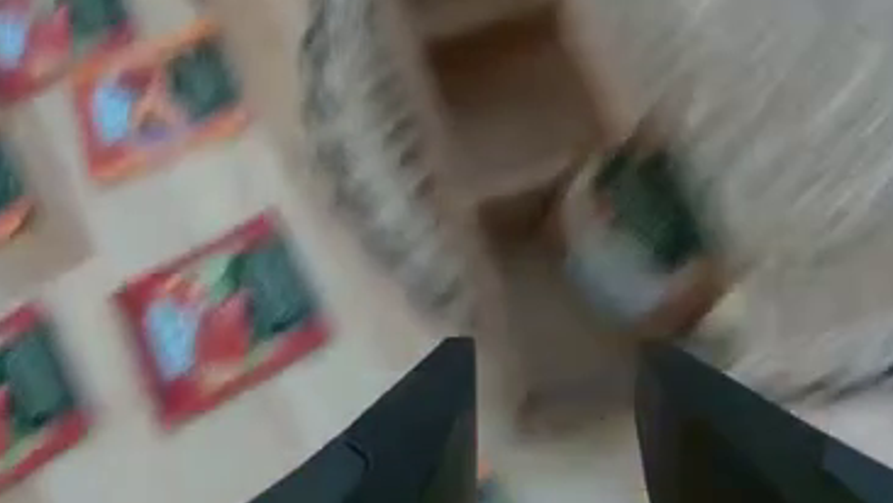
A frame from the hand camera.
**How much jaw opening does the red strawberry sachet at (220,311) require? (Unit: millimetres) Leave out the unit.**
74

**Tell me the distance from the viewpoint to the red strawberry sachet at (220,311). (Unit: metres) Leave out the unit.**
0.328

